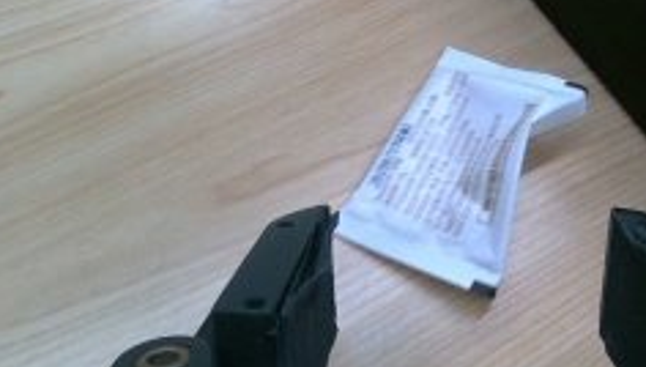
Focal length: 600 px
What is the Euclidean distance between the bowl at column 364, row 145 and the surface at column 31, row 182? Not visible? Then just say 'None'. None
distance camera the surface at column 619, row 12 15.8 cm
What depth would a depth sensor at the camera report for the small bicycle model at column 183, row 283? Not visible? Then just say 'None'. None
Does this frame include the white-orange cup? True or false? false
So how far away from us is the white sachet at column 458, row 162 in this picture? Not visible? Then just say 'None'. 15.8 cm
